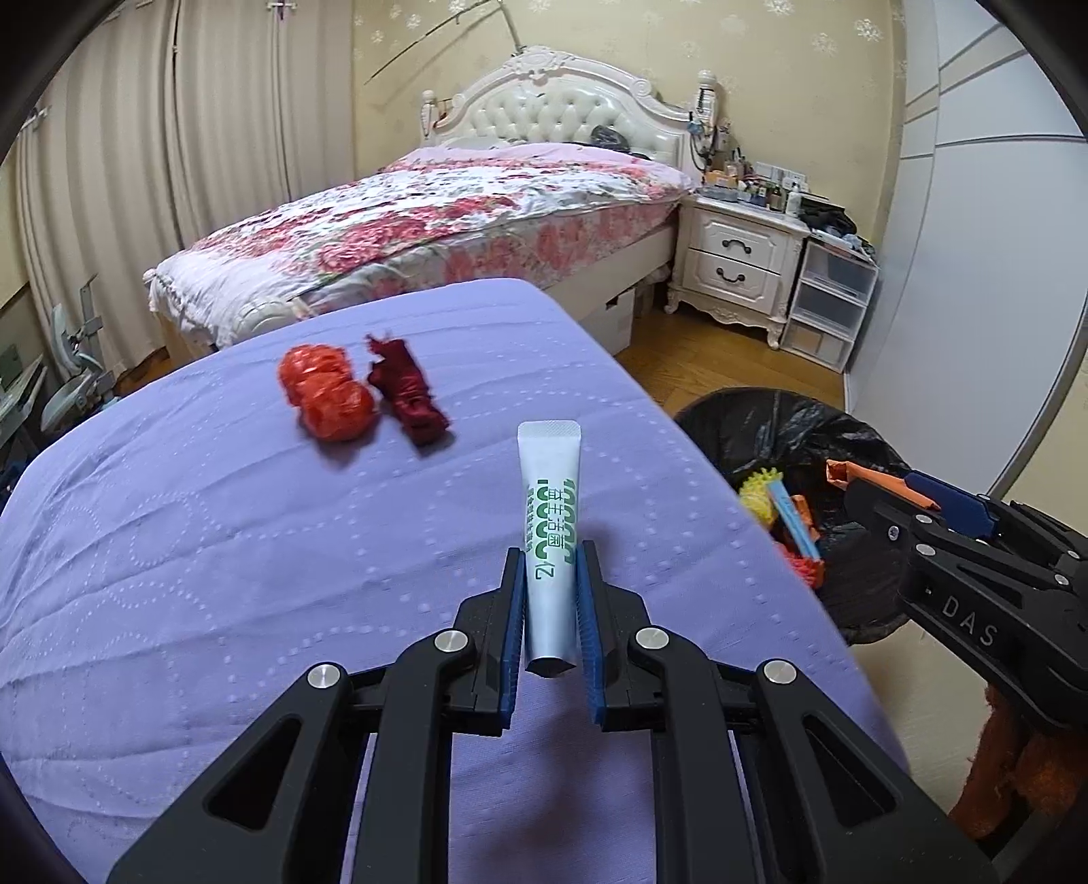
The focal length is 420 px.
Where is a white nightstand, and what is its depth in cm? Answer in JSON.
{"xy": [738, 253], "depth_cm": 139.8}
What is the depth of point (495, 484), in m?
0.195
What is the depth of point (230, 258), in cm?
61.8
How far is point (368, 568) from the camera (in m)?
0.161
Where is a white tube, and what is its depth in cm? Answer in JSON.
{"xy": [549, 446], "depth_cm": 15.2}
